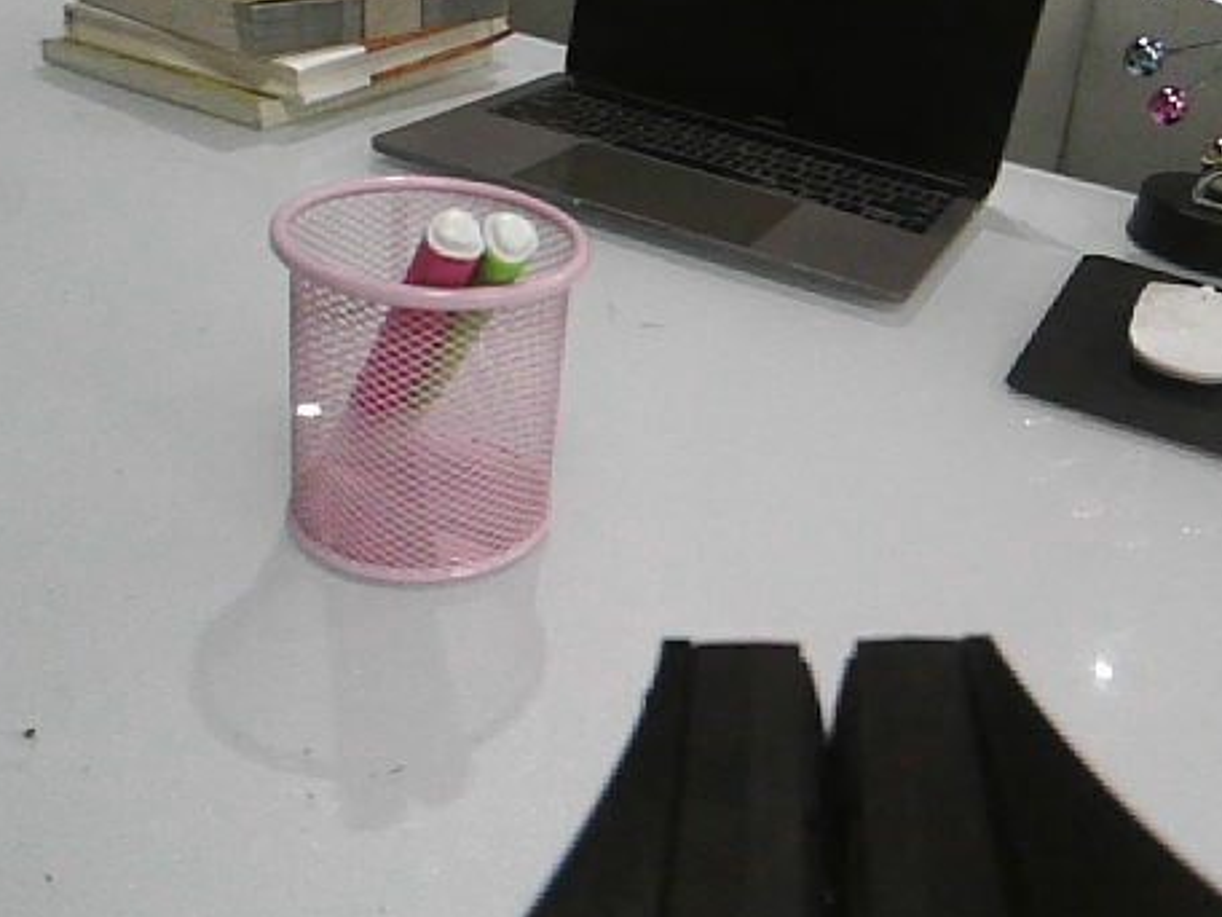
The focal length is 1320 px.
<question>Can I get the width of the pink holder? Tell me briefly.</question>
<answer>7.6 centimetres wide.</answer>
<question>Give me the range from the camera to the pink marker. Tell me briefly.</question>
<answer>Around 34.6 centimetres.</answer>
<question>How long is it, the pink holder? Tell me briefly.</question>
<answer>I make the pink holder about 12.9 centimetres.</answer>
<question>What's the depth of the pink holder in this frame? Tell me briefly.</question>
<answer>Somewhere near 36.9 centimetres.</answer>
